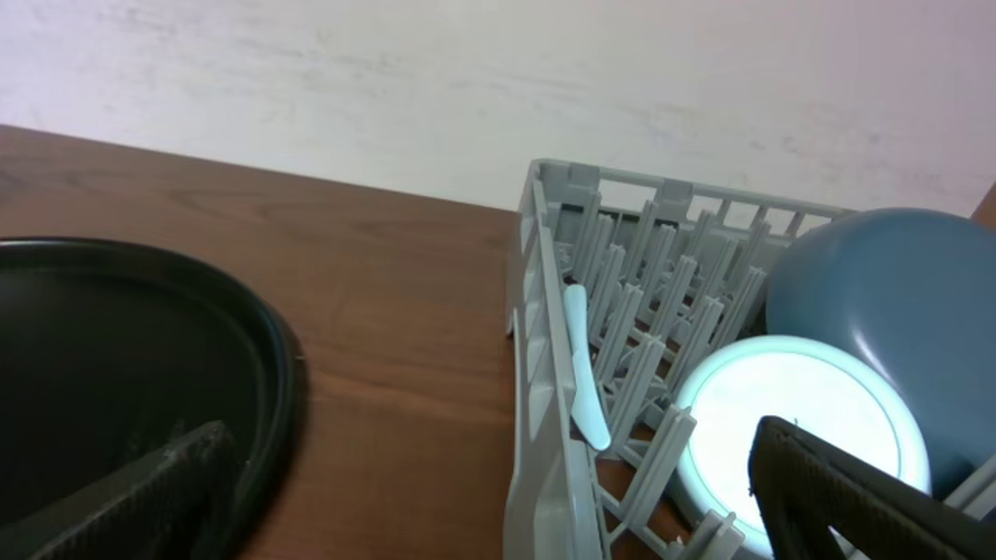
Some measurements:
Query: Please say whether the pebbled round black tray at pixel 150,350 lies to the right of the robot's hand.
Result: no
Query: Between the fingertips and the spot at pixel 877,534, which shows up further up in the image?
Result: The fingertips.
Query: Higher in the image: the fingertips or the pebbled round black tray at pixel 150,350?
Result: The pebbled round black tray at pixel 150,350.
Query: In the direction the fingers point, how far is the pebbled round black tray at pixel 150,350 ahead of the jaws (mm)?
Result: Roughly 202 millimetres.
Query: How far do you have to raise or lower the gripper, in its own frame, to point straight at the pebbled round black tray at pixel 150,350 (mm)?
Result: Down 106 millimetres.
